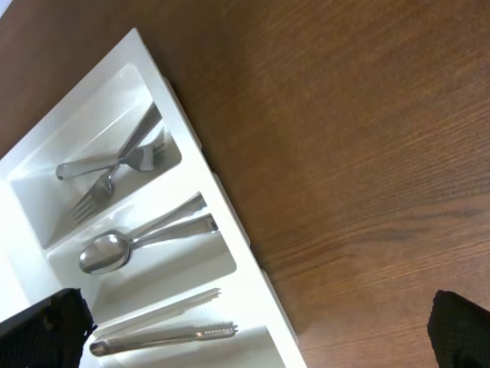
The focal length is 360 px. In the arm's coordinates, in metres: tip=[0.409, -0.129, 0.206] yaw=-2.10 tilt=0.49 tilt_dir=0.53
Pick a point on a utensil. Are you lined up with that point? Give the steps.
Utensil: at (107, 347)
Spot straight below the gripper: (371, 174)
Error right in the picture: about -0.302 m
Error up in the picture: about -0.248 m
Picture right, in the arm's axes = (cos(yaw), sin(yaw)) = (cos(-2.10), sin(-2.10)) = (-0.505, -0.863)
Picture up, in the arm's axes = (-sin(yaw), cos(yaw)) = (0.863, -0.505)
Move = error right * picture right + error up * picture up = -0.302 * (-0.505, -0.863) + (-0.248) * (0.863, -0.505) = (-0.062, 0.386) m
Goal = tip + move = (0.409, -0.129) + (-0.062, 0.386) = (0.347, 0.257) m
Length of the move = sqrt((-0.062)^2 + 0.386^2) = 0.391 m
Lined up (within 0.02 m)? 0.391 >= 0.02, so no
